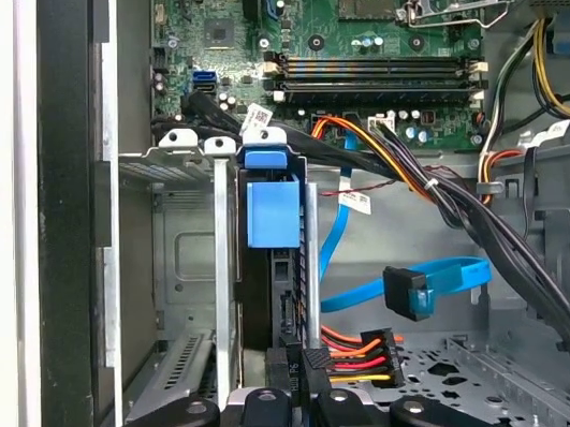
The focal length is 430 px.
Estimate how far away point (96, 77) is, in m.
0.156
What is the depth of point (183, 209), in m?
0.322
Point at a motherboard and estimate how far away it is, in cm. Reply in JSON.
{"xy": [293, 28], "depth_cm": 31.3}
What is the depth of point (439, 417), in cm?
10.2
